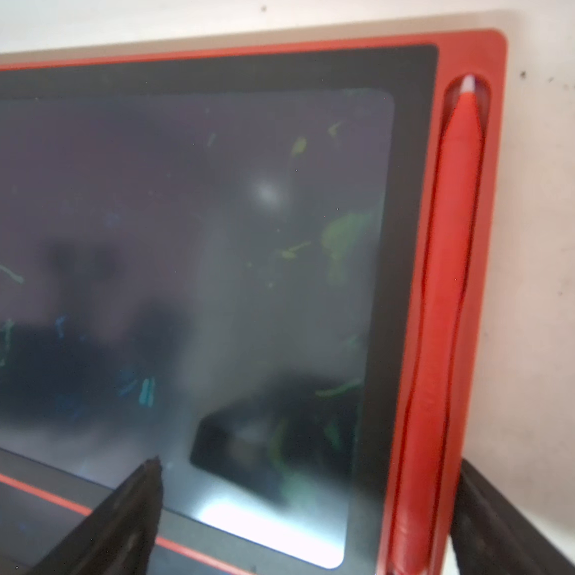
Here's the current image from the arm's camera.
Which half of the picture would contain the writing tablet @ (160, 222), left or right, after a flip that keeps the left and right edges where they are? Left
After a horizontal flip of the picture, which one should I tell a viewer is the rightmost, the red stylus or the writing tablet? The writing tablet
